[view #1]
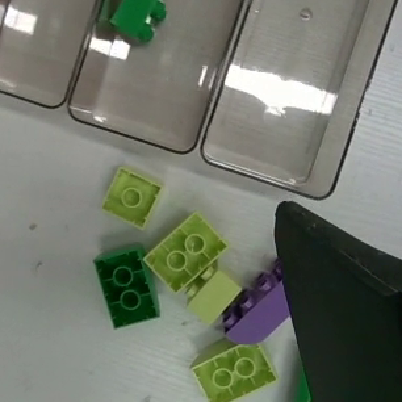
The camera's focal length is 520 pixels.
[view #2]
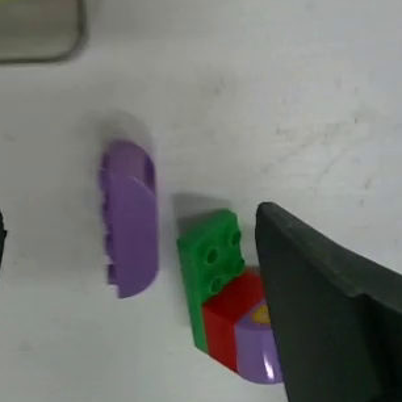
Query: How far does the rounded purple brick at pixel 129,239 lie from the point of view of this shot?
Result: about 22.1 centimetres
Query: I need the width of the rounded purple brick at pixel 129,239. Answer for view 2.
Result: about 2.3 centimetres
